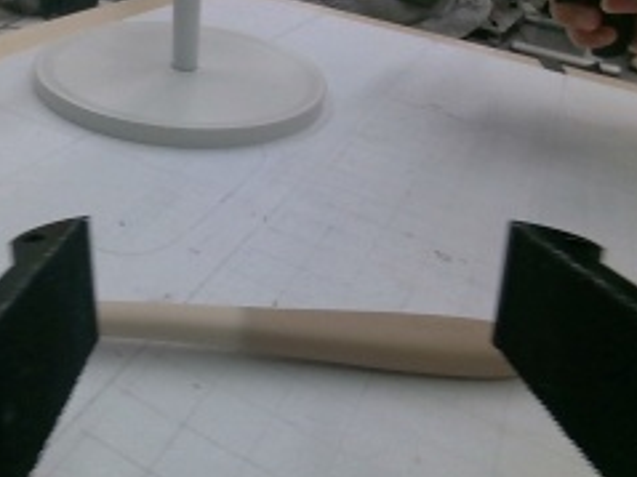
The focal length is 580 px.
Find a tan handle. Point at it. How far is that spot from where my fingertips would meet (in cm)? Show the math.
Where the fingertips would meet: at (289, 264), depth ≈ 11.4 cm
Tan handle: at (430, 345), depth ≈ 21.3 cm
Ahead = object depth − fingertip depth = 21.3 − 11.4 = 9.9 cm
Right of the fingertips ≈ 6.0 cm
Down from the fingertips ≈ 3.6 cm
Total distance = √(ahead² + right² + down²) = √(9.9² + 6.0² + 3.6²) = 12.1 cm
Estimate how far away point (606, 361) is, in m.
0.08
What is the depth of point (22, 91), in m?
0.39
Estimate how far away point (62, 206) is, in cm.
28.2
